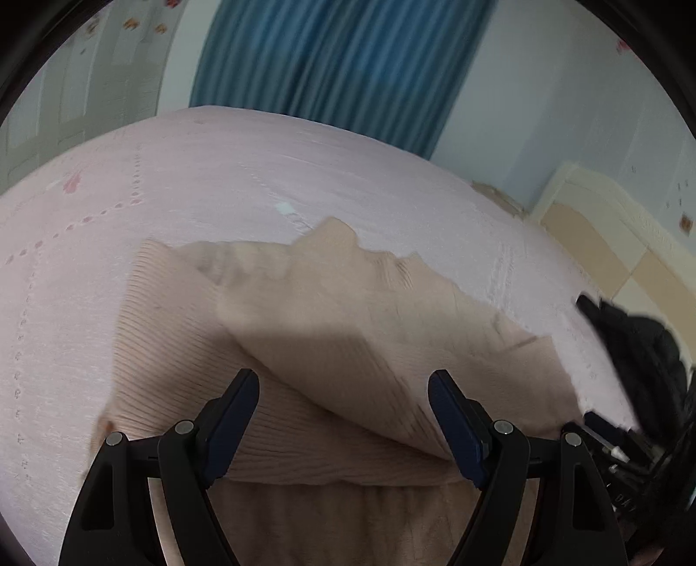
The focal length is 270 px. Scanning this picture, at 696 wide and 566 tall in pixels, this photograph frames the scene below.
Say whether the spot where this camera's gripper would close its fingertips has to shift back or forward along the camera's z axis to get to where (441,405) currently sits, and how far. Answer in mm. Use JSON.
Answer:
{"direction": "back", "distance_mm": 38}

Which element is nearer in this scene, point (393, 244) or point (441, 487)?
point (441, 487)

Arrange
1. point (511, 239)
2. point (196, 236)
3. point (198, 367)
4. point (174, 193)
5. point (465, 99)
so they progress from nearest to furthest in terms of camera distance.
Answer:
1. point (198, 367)
2. point (196, 236)
3. point (174, 193)
4. point (511, 239)
5. point (465, 99)

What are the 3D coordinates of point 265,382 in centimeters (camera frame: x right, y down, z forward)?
(-4.3, 4.5, 14.1)

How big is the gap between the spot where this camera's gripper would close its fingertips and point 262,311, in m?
0.068

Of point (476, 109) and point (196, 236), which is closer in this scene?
point (196, 236)

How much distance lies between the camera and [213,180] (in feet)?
1.098

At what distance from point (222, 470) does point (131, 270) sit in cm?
19.9

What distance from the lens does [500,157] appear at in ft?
5.550

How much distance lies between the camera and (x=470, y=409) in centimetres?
7.8

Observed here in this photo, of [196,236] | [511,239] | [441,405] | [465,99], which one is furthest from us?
[465,99]

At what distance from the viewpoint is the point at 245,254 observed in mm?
225

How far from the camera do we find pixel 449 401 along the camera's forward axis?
0.086m

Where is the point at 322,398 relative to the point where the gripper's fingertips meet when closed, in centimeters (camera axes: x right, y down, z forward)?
(-1.1, 1.8, 1.2)

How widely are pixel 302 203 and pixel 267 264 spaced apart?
0.165 m

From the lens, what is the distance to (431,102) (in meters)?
1.469

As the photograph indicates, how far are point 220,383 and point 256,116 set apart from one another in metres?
1.160

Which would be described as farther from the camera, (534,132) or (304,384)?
(534,132)

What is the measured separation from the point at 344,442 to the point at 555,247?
1480 millimetres

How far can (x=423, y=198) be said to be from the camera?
23.13 inches

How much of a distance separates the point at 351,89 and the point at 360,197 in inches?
63.63

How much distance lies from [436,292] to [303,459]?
0.720 feet

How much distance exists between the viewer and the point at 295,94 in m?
1.423

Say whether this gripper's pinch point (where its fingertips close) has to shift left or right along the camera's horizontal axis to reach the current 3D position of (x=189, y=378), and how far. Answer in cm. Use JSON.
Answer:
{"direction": "left", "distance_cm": 8.0}

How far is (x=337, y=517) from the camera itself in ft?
0.341

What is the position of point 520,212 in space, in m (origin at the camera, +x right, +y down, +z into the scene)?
(0.993, -0.501, 1.199)

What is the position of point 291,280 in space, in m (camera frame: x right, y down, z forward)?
(-0.041, -0.018, 0.213)
